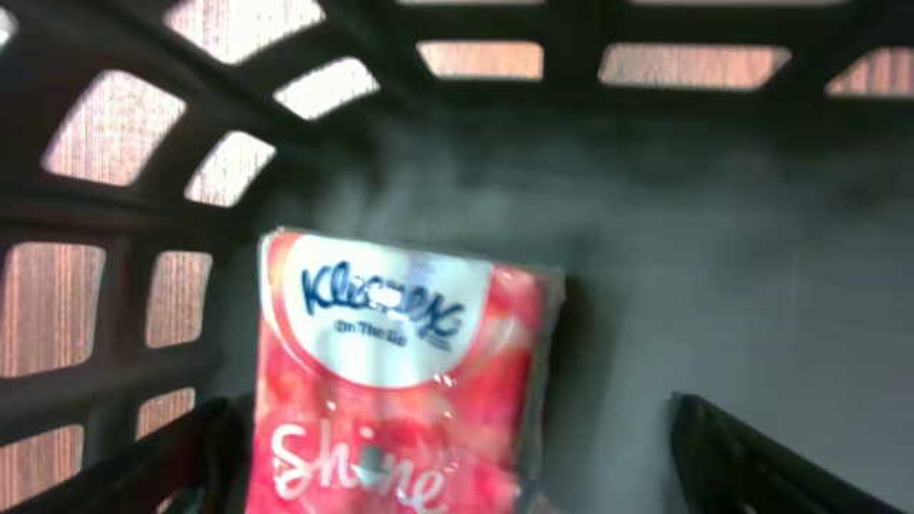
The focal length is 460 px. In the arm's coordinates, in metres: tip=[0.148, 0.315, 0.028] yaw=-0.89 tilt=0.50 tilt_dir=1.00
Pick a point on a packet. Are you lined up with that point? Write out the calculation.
Packet: at (404, 330)
Spot straight below the gripper: (453, 421)
Error right in the image ≈ -0.004 m
Error up in the image ≈ 0.022 m
Image right, in the arm's axes = (cos(yaw), sin(yaw)) = (cos(-0.89), sin(-0.89)) = (0.629, -0.777)
Image up, in the arm's axes = (-sin(yaw), cos(yaw)) = (0.777, 0.629)
Move = error right × image right + error up × image up = -0.004 × (0.629, -0.777) + 0.022 × (0.777, 0.629) = (0.015, 0.017) m
Goal = tip + move = (0.148, 0.315) + (0.015, 0.017) = (0.163, 0.332) m
Distance to move = √(0.015² + 0.017²) = 0.023 m
Lined up (within 0.02 m)? 0.023 ≥ 0.02, so no
